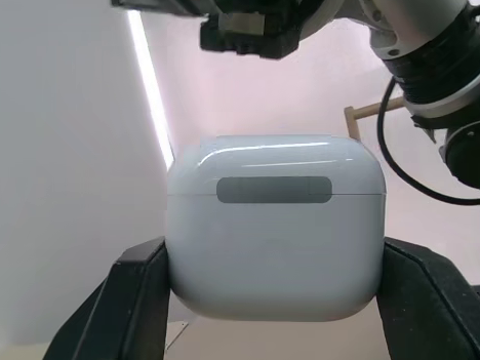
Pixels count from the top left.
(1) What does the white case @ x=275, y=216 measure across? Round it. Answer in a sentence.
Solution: The white case @ x=275, y=216 is roughly 5 cm across.
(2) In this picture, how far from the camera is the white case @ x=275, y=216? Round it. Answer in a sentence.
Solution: Seen from the camera, the white case @ x=275, y=216 lies at a depth of 9 cm.
